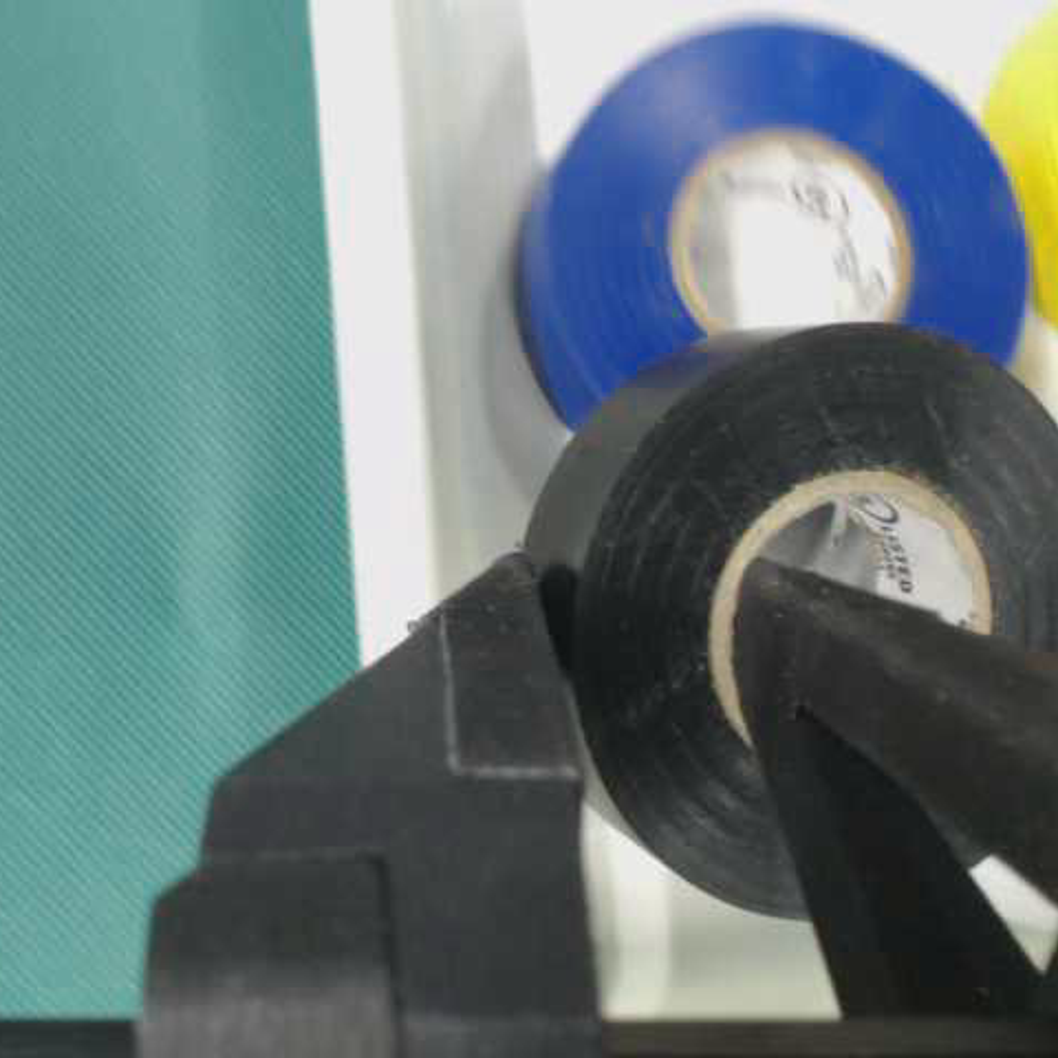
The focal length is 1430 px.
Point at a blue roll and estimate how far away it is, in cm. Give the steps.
Location: (799, 133)
Edges: (520, 246), (1004, 174)
Apparent size = √((1004 - 520)² + (246 - 174)²) = 489 px
Physical size ≈ 7.8 cm
Distance from the camera = focal length · physical size / apparent size = 1430 · 7.8 / 489 = 22.8 cm
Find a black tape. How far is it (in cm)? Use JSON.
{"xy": [679, 461], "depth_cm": 15.1}
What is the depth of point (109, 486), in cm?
22.1
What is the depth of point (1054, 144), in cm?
22.5
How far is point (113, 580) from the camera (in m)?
0.22
